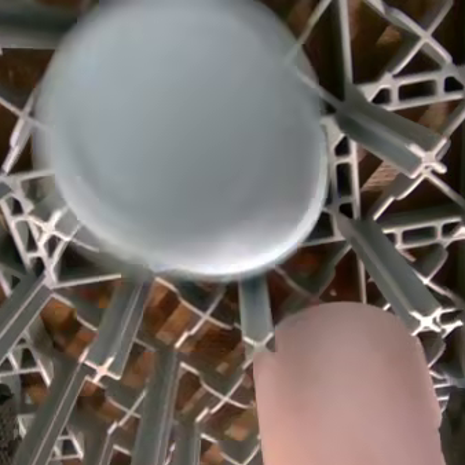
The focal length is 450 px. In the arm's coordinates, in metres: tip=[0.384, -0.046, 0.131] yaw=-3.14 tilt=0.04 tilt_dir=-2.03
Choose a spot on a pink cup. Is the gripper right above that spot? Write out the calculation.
Pink cup: pixel (348, 399)
Spot straight below the gripper: (224, 219)
Gap right in the picture ≈ 0.045 m
Gap up in the picture ≈ -0.044 m
Picture right, in the arm's axes = (cos(yaw), sin(yaw)) = (cos(-3.14), sin(-3.14)) = (-1.000, -0.002)
Picture up, in the arm's axes = (-sin(yaw), cos(yaw)) = (0.002, -1.000)
Move = gap right * picture right + gap up * picture up = 0.045 * (-1.000, -0.002) + (-0.044) * (0.002, -1.000) = (-0.045, 0.044) m
Target = tip + move = (0.384, -0.046) + (-0.045, 0.044) = (0.339, -0.002) m
Length of the move = sqrt((-0.045)^2 + 0.044^2) = 0.063 m
Lined up (within 0.02 m)? 0.063 >= 0.02, so no
